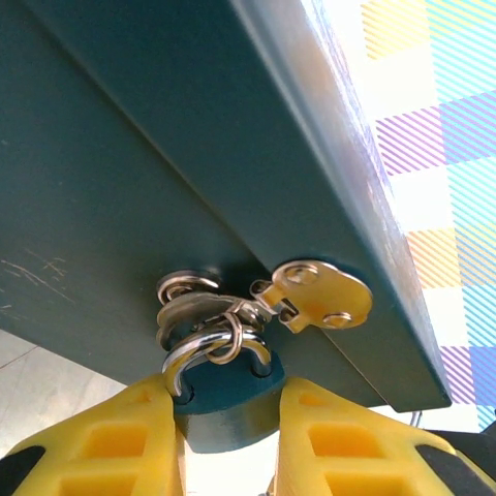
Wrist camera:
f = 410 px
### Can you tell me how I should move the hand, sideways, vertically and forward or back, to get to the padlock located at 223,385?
You'd move 0.1 cm to the left, 1.2 cm up and 0.7 cm back.

